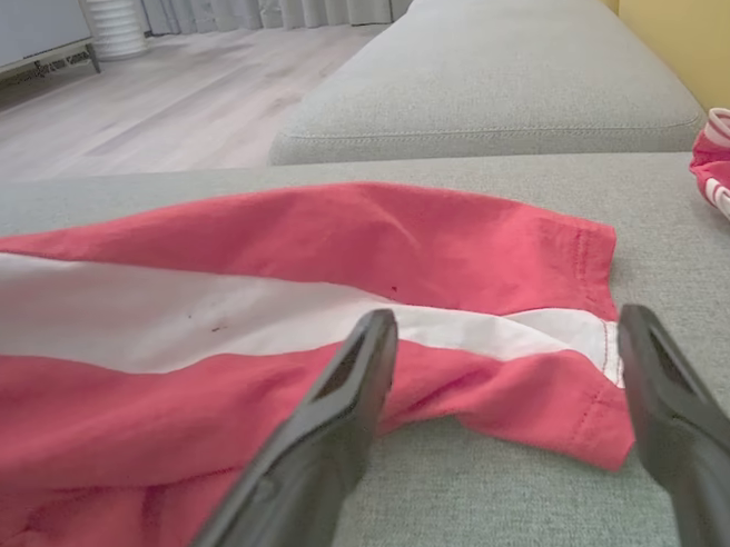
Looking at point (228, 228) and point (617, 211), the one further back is point (617, 211).
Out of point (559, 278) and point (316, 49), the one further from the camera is point (316, 49).
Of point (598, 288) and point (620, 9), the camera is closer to point (598, 288).
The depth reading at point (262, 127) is 194.0 cm.
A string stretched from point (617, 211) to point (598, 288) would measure 9.5 cm.
